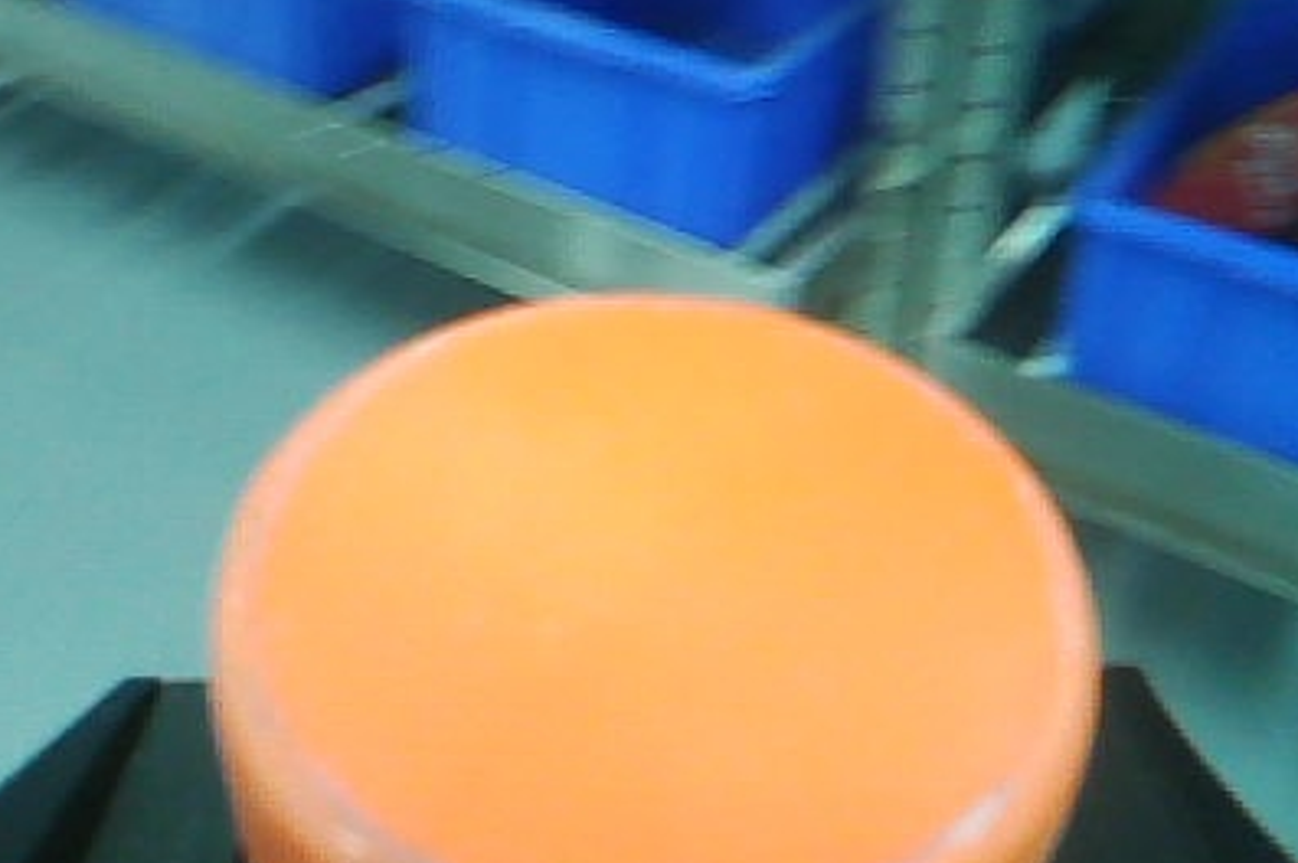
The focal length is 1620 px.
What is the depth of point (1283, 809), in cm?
131.9
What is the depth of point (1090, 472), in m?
1.24
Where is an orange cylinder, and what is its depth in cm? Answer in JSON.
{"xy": [658, 688], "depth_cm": 8.7}
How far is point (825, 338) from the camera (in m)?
0.11
